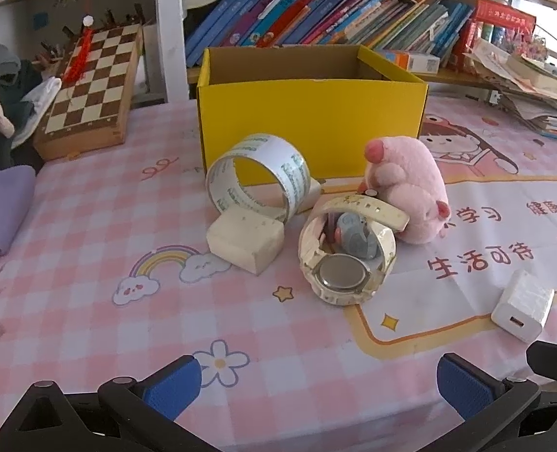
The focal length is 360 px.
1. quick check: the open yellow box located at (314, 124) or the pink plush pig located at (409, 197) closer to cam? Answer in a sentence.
I'd say the pink plush pig.
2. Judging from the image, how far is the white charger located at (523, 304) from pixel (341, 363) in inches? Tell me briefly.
About 5.9 inches, straight-line.
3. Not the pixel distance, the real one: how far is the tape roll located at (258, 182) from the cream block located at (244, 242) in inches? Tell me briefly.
Best guess: 5.0 inches.
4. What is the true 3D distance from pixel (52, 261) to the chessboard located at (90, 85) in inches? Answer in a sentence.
It comes to 12.8 inches.
